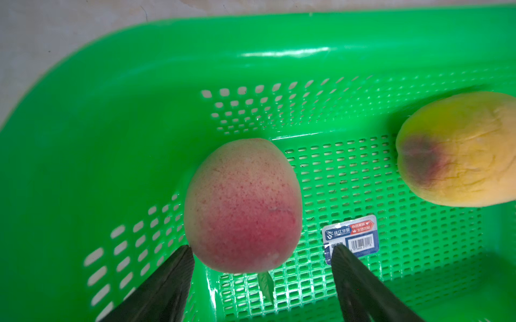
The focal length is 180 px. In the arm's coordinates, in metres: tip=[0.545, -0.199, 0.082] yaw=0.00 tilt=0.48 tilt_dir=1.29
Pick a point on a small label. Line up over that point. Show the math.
Small label: pixel (355, 233)
Spot straight below the gripper: (259, 257)
Gap right in the picture ≈ 0.096 m
Gap up in the picture ≈ -0.017 m, ignoring height (the point only appears above the landing spot because of the viewpoint)
Picture right, in the arm's axes = (cos(yaw), sin(yaw)) = (cos(0.00), sin(0.00)) = (1.000, 0.000)
Picture up, in the arm's axes = (-sin(yaw), cos(yaw)) = (0.000, 1.000)
Move = gap right × picture right + gap up × picture up = 0.096 × (1.000, 0.000) + (-0.017) × (0.000, 1.000) = (0.096, -0.017) m
Goal = tip + move = (0.545, -0.199) + (0.096, -0.017) = (0.641, -0.216) m
Length of the move = √(0.096² + (-0.017)²) = 0.097 m
Lined up before moving (within 0.02 m)? 0.097 ≥ 0.02, so no
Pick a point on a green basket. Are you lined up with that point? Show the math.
Green basket: pixel (318, 83)
Spot straight below the gripper: (259, 257)
Gap right in the picture ≈ 0.022 m
Gap up in the picture ≈ 0.079 m
Picture right, in the arm's axes = (cos(yaw), sin(yaw)) = (cos(0.00), sin(0.00)) = (1.000, 0.000)
Picture up, in the arm's axes = (-sin(yaw), cos(yaw)) = (0.000, 1.000)
Move = gap right × picture right + gap up × picture up = 0.022 × (1.000, 0.000) + 0.079 × (0.000, 1.000) = (0.022, 0.079) m
Goal = tip + move = (0.545, -0.199) + (0.022, 0.079) = (0.567, -0.120) m
Length of the move = √(0.022² + 0.079²) = 0.082 m
Lined up (within 0.02 m)? 0.082 ≥ 0.02, so no
